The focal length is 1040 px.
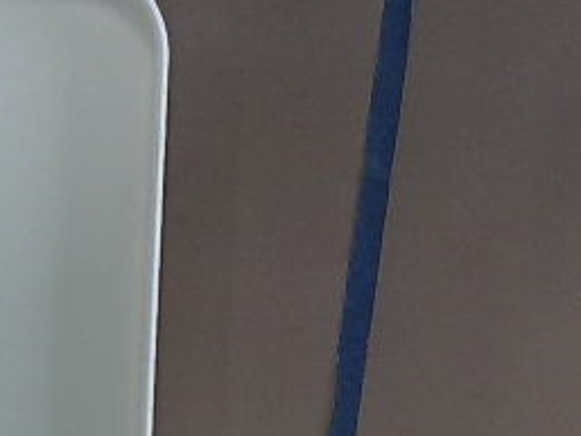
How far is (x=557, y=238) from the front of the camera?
0.353 meters

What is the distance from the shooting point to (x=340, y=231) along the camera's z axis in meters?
0.352

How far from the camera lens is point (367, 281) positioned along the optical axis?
1.153 ft

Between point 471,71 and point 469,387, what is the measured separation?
107 mm

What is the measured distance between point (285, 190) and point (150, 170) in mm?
46

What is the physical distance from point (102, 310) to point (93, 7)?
3.95 inches

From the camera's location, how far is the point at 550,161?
0.354 meters

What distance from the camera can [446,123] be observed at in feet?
1.163

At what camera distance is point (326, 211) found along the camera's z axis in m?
0.353

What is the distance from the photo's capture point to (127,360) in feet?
1.143

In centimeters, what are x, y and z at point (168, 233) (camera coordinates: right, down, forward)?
(-4.1, 0.5, 35.2)

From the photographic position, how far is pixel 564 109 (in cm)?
35.5

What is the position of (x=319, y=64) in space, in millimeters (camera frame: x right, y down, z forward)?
(10, -51, 355)

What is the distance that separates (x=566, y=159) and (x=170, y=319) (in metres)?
0.144

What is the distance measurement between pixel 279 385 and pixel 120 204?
8.0 cm

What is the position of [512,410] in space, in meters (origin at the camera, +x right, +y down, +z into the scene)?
(0.075, 0.065, 0.349)

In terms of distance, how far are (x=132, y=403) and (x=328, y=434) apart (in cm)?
6.7

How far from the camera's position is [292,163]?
354 mm
